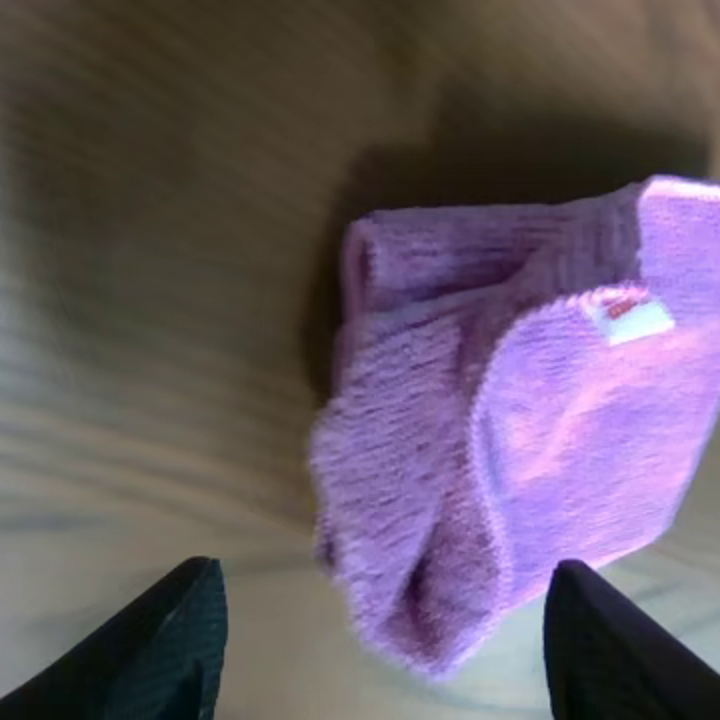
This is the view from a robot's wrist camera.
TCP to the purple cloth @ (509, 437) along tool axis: 6.7 centimetres.
